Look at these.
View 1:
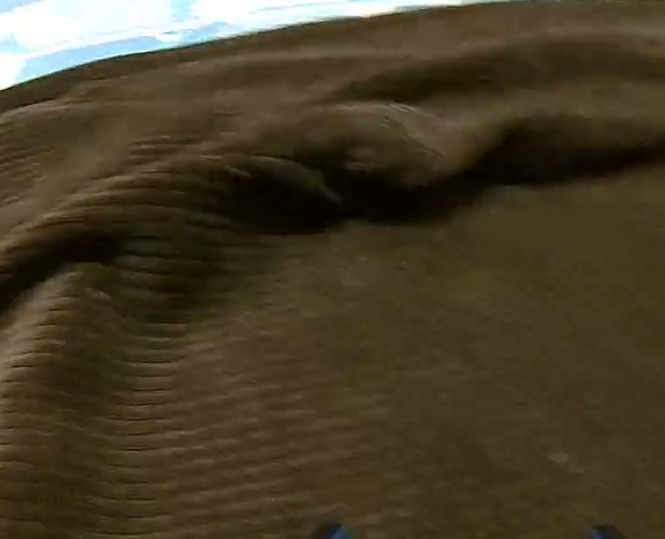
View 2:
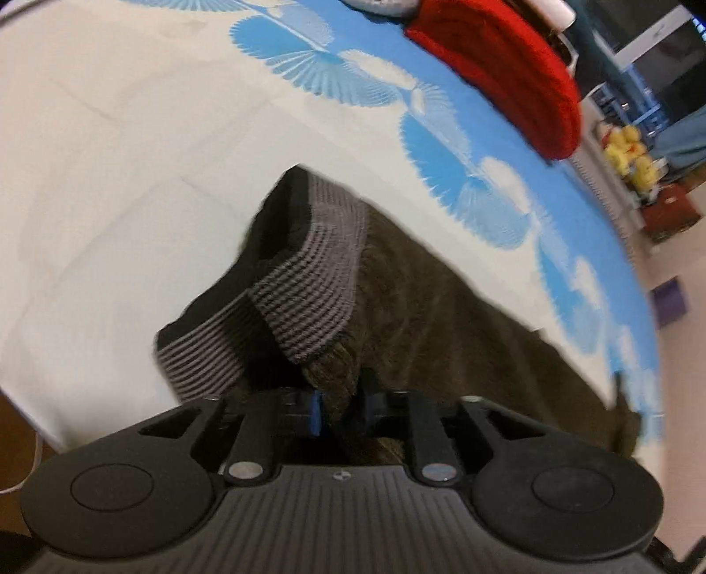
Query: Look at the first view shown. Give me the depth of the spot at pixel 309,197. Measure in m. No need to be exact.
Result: 0.29
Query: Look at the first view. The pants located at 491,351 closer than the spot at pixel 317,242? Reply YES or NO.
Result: YES
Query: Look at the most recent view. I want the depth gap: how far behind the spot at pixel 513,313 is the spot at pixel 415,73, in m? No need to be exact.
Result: 0.16
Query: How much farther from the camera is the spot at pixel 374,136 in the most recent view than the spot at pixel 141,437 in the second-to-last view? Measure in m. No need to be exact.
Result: 0.14
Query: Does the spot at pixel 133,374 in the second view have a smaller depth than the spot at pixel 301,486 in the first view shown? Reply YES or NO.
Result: YES
